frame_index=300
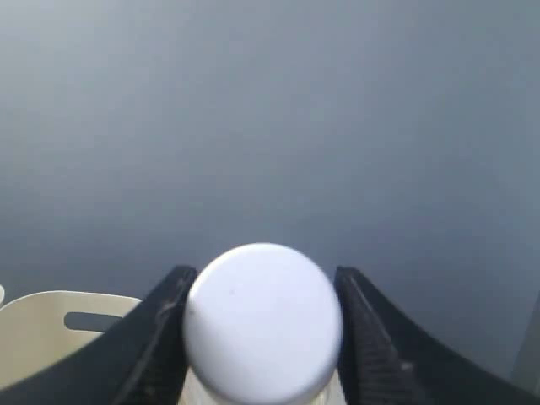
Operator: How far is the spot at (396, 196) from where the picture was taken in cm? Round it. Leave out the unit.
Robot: 77
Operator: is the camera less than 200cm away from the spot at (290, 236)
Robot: Yes
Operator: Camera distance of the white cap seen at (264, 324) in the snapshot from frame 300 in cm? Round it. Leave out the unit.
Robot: 9
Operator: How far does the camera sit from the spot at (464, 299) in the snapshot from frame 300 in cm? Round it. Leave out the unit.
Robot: 83
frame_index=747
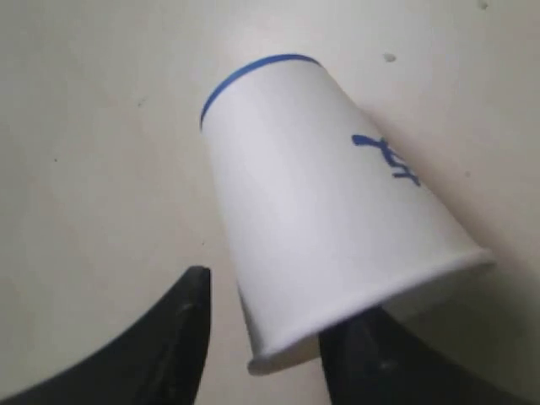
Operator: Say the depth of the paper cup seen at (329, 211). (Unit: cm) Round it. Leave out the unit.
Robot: 9
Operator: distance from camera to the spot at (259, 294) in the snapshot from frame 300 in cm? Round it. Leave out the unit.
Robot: 10
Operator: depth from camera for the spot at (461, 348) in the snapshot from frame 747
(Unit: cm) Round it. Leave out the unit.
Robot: 15
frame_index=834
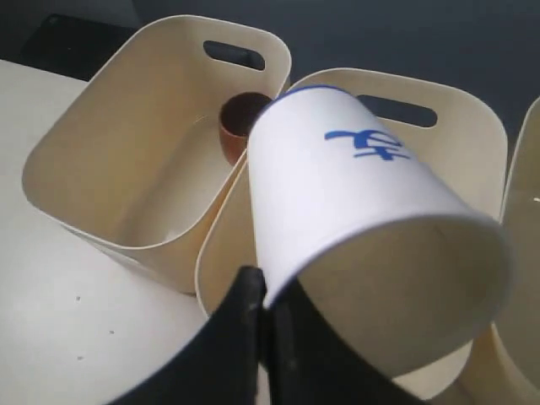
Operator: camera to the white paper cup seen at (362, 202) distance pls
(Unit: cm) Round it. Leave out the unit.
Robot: 10
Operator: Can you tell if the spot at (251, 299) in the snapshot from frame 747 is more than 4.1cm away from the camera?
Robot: Yes
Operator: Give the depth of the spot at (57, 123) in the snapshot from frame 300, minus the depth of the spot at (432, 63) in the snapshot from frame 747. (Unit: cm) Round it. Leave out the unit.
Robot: 55
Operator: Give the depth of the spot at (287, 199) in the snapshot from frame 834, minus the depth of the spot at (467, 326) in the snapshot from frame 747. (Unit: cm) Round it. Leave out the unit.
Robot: -3
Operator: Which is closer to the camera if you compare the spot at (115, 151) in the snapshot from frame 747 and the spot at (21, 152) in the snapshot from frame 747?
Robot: spot at (115, 151) in the snapshot from frame 747
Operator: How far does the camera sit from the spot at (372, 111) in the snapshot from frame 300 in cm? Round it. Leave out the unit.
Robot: 73
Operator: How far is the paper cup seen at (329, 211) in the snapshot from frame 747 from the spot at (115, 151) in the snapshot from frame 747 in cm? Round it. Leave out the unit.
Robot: 19
